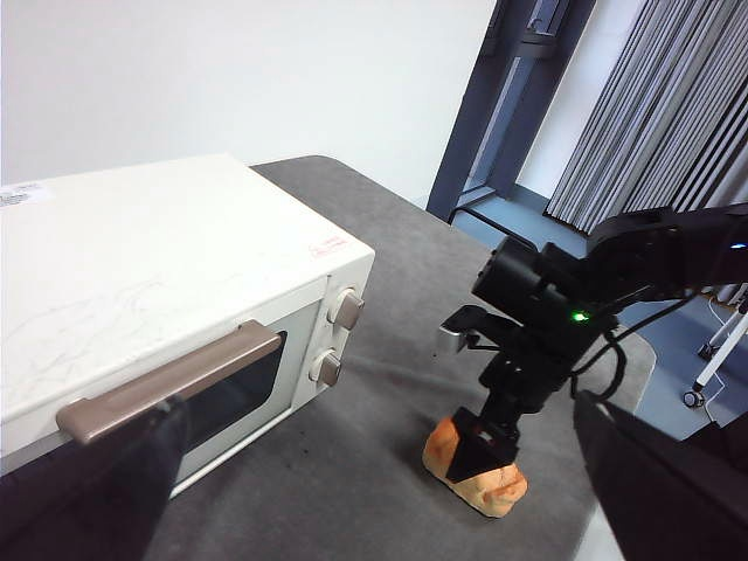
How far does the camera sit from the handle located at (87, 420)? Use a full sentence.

The distance between the lens and the handle located at (87, 420) is 272 mm.

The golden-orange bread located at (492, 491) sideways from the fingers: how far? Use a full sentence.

The lateral offset of the golden-orange bread located at (492, 491) from the gripper fingertips is 104 mm right.

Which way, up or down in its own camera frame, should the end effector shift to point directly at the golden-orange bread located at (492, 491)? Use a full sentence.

To aim directly at the golden-orange bread located at (492, 491), the end effector must shift, in its own camera frame, down.

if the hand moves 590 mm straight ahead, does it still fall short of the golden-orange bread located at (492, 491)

no

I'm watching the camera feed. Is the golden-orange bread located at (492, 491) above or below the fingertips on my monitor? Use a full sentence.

In the photo, the golden-orange bread located at (492, 491) is below the fingertips.

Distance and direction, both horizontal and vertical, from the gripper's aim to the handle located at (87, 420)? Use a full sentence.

The horizontal and vertical correction to target the handle located at (87, 420) is 152 mm left and 91 mm down.

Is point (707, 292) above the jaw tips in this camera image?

Yes.

